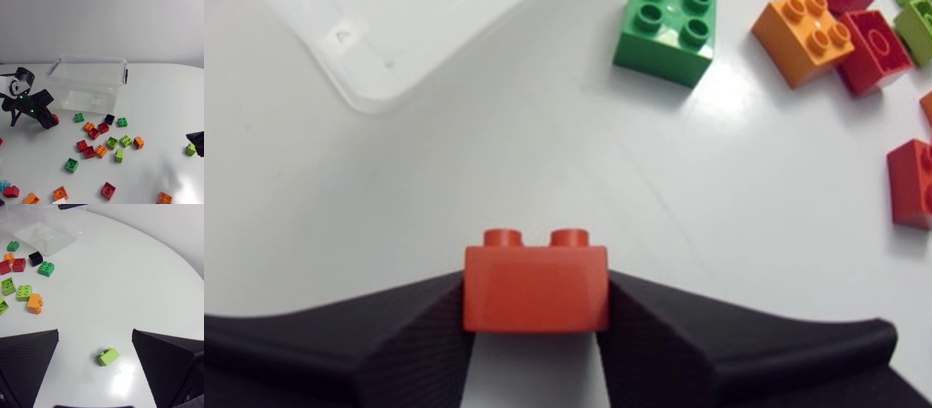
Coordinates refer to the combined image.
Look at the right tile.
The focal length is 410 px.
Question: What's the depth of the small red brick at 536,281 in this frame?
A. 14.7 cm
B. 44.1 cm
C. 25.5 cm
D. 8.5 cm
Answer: D. 8.5 cm

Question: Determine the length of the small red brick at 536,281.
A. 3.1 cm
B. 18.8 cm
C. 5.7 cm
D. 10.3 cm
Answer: A. 3.1 cm

